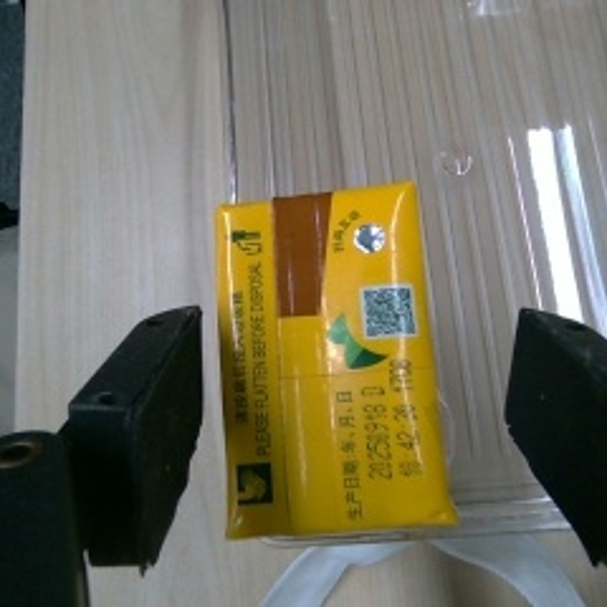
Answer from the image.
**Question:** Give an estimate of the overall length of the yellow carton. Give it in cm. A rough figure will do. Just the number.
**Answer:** 6

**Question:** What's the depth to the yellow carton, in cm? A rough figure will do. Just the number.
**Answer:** 10

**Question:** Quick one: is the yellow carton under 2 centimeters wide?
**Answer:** no

